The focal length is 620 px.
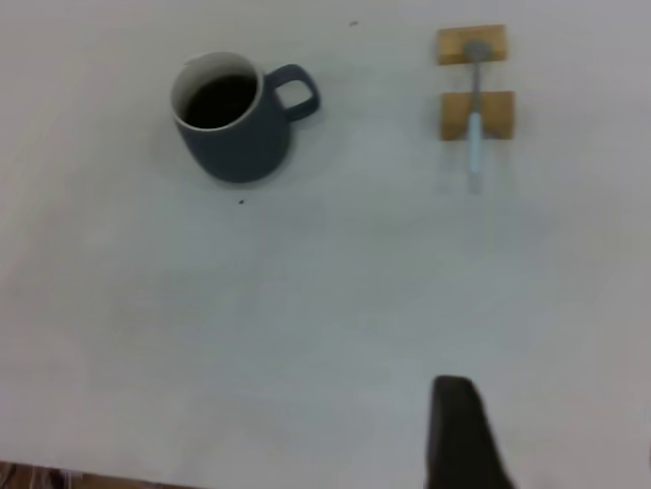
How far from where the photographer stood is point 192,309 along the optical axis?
20.77 inches

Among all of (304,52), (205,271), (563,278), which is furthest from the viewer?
(304,52)

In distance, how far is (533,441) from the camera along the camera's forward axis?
1.460 ft

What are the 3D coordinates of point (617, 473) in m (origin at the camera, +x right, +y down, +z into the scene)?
(0.204, 0.153, 0.429)

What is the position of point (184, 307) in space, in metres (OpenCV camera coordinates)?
(-0.116, 0.049, 0.530)

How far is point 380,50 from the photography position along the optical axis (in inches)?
23.62

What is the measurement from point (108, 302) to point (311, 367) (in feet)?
0.63

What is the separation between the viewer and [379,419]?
468 mm

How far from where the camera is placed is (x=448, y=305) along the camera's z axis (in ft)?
1.61

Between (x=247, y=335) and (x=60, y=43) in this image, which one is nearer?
(x=247, y=335)

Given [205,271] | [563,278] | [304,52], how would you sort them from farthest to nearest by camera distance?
[304,52]
[205,271]
[563,278]

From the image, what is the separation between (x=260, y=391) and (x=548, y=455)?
0.22 metres

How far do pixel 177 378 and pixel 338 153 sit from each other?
24.1 cm

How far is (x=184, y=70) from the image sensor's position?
1.711ft

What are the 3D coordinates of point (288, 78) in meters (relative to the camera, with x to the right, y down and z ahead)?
(-0.028, -0.145, 0.525)

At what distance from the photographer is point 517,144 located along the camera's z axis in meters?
0.54

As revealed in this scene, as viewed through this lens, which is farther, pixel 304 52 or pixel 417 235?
pixel 304 52

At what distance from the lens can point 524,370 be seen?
1.522 feet

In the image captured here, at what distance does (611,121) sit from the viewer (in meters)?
0.53

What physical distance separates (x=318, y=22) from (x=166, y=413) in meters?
0.40

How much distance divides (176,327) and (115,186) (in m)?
0.16

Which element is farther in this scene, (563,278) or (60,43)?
(60,43)

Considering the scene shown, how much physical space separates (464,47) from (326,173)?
176 mm
